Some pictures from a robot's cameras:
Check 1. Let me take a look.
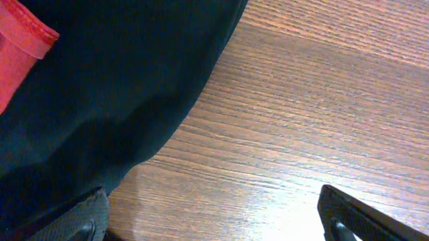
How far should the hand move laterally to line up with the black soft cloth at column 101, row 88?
2.6 inches left
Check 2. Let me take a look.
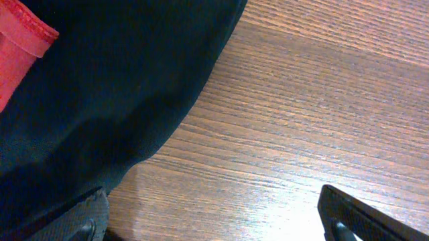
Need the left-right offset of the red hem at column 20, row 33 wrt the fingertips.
3.5 inches left
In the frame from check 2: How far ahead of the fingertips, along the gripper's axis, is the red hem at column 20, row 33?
~1.4 inches
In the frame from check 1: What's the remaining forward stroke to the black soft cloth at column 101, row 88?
~2.0 inches
